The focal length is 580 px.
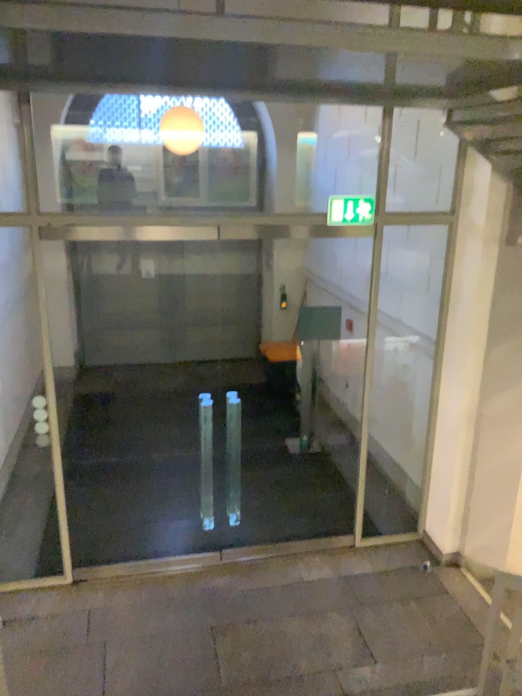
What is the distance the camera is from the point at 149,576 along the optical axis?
487cm

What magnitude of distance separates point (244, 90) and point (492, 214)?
7.17ft

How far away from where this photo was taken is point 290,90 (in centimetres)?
304

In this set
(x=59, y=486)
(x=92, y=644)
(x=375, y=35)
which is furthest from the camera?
(x=59, y=486)

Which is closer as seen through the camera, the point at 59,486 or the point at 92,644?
the point at 92,644

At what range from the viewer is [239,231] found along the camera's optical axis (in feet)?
14.7

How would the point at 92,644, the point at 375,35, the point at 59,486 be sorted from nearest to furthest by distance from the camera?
the point at 375,35
the point at 92,644
the point at 59,486

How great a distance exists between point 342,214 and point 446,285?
104 cm

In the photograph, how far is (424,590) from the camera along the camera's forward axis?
477 cm

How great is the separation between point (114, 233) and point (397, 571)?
11.9ft

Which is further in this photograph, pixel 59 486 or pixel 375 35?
pixel 59 486

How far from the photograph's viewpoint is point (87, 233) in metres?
4.18

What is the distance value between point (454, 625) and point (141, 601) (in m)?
2.42

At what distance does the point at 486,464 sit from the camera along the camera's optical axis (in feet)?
15.8

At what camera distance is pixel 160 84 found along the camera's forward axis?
2.96 meters

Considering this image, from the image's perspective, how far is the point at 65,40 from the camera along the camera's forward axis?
232cm

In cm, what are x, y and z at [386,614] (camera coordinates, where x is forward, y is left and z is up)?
(452, -98, -212)

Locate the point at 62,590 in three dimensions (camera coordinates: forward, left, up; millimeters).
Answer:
(4703, 1593, -2015)

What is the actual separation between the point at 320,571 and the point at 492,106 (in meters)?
3.78

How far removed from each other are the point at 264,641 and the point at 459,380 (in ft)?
8.16

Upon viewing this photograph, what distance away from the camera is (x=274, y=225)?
14.9 ft

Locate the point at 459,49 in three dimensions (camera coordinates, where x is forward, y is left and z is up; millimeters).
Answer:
(2428, -832, 1214)
